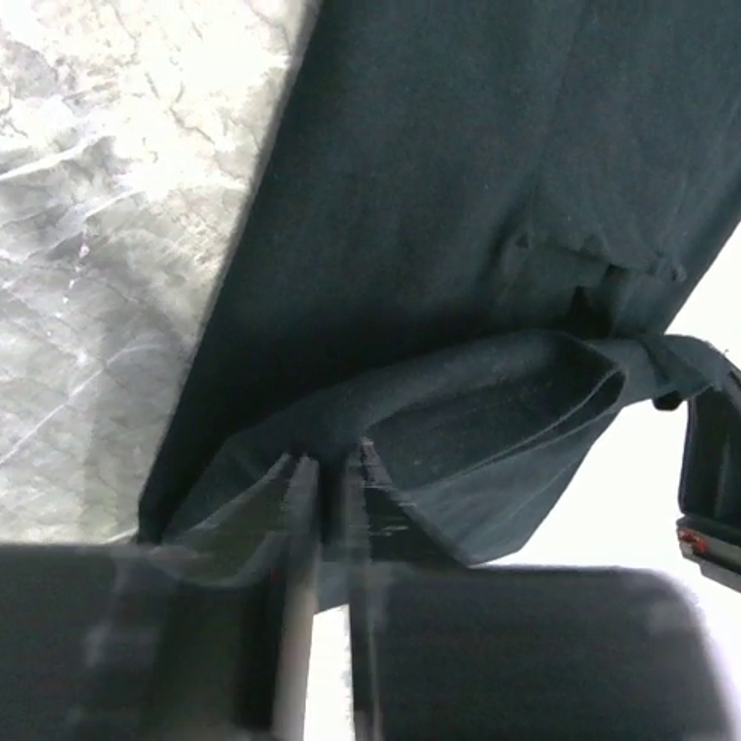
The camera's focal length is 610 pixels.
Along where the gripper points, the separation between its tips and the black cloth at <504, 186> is 9.3 cm.
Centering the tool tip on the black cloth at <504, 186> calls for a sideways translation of 5.2 cm to the right.
